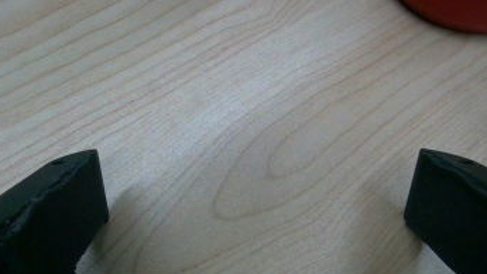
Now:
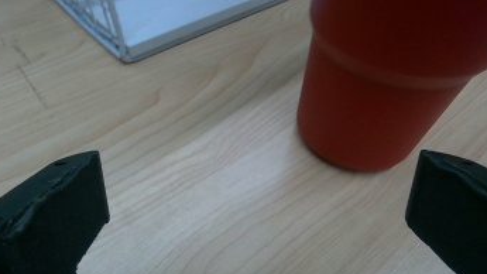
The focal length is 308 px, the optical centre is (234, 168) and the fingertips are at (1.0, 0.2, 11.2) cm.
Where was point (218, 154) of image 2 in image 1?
[273, 10]
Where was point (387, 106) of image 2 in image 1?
out of view
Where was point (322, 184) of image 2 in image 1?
[422, 50]
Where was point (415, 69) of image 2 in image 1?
out of view
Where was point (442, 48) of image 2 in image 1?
out of view
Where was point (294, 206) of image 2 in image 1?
[384, 80]
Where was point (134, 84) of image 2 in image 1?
out of view
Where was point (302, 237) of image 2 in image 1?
[398, 119]
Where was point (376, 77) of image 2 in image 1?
out of view
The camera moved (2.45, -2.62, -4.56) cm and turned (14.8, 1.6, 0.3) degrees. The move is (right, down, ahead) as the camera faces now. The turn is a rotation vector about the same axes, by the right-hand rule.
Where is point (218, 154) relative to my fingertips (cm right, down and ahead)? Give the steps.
In image 1: (273, 10)
Lens distortion: small
Corrected for the turn = (273, 10) rotated by (-14.8, -1.6, -0.3) degrees = (261, 101)
Shift in y = 101 - 154 = -53 px
Pixels from centre = 101 - 168 = -67 px
Depth = (focal length × move down - pixels from centre × move ahead) / shift = (308 × (-2.62) - (-67) × (-4.56)) / (-53) = (-806.96 - 305.52) / (-53) = -1112.48 / (-53) = 21.0 cm
Right of the camera = (x - centre x) × depth / focal length = (218 - 234) × 21.0 / 308 = -1.1 cm
Down from the camera = (y - centre y) × depth / focal length = (154 - 168) × 21.0 / 308 = -1.0 cm
From the fingertips = (right, down, depth) - fingertips = (-1.1, -1.0, 21.0) - (1.0, 0.2, 11.2) = (-2.1, -1.2, 9.8) cm
Between the fingers? no
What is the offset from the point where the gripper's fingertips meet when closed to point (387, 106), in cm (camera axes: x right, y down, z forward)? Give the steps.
In image 1: out of view, so can't triangulate
Estimated depth ≈ 15.3 cm
Right of the camera = (x - centre x) × depth / focal length = (387 - 234) × 15.3 / 308 = 7.6 cm
Down from the camera = (y - centre y) × depth / focal length = (106 - 168) × 15.3 / 308 = -3.1 cm
From the fingertips = (right, down, depth) - fingertips = (7.6, -3.1, 15.3) - (1.0, 0.2, 11.2) = (6.6, -3.3, 4.1) cm
Between the fingers? no
